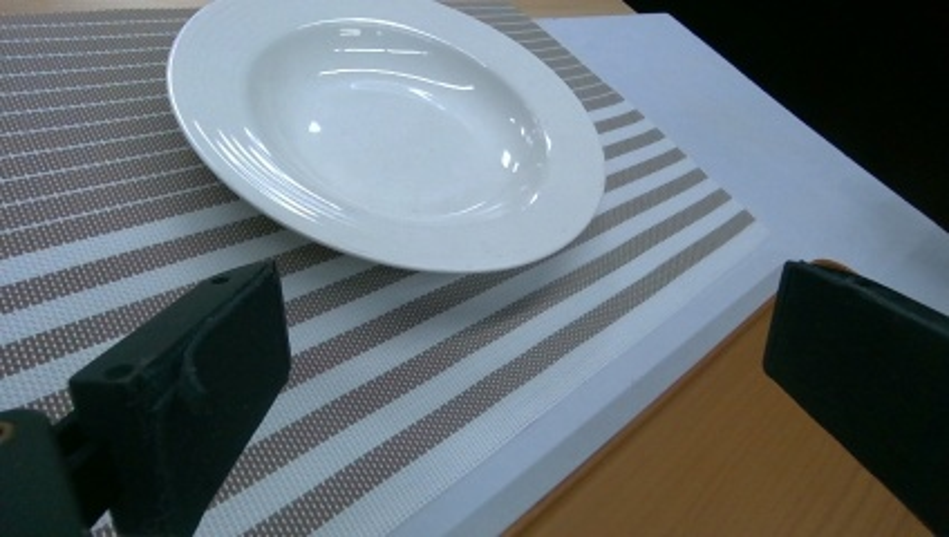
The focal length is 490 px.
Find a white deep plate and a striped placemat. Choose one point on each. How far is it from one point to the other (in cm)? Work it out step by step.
White deep plate: at (381, 124), depth ≈ 26.8 cm
Striped placemat: at (110, 168), depth ≈ 20.4 cm
Gap across the image ≈ 10.9 cm
Depth gap = 26.8 − 20.4 = 6.4 cm
Distance = √(gap across the image² + depth gap²) = √(10.9² + 6.4²) = 12.6 cm
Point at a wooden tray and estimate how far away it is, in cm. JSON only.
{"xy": [726, 470], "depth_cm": 21.1}
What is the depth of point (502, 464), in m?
0.184
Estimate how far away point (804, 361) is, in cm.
8.4
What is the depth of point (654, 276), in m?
0.277
